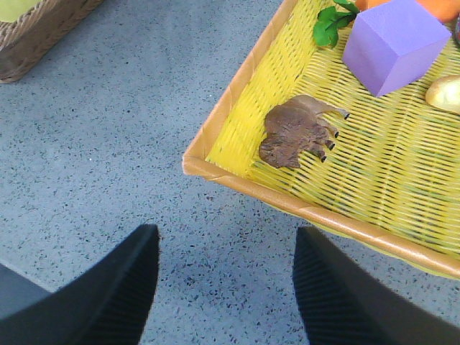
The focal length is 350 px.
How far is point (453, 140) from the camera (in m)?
0.318
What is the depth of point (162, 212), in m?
0.292
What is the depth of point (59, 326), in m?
0.060
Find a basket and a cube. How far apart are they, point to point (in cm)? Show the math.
Basket: pixel (384, 190), depth ≈ 28.8 cm
Cube: pixel (397, 39), depth ≈ 30.8 cm
Offset in the image plane ≈ 13.0 cm
Depth offset = 30.8 − 28.8 = 2.0 cm
Distance = √(offset in the image plane² + depth offset²) = √(13.0² + 2.0²) = 13.2 cm
